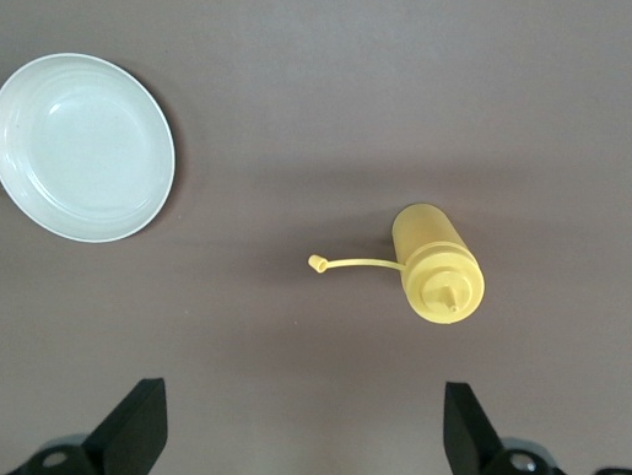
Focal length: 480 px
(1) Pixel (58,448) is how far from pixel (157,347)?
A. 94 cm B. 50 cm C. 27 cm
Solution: B
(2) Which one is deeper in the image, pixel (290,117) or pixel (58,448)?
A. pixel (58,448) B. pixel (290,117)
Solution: B
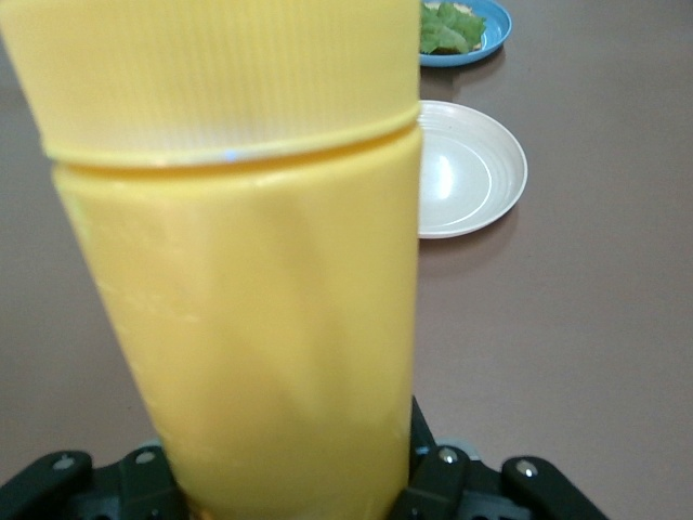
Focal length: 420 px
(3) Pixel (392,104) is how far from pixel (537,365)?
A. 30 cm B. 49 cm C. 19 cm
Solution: A
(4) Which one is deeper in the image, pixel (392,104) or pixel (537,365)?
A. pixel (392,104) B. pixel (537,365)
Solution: B
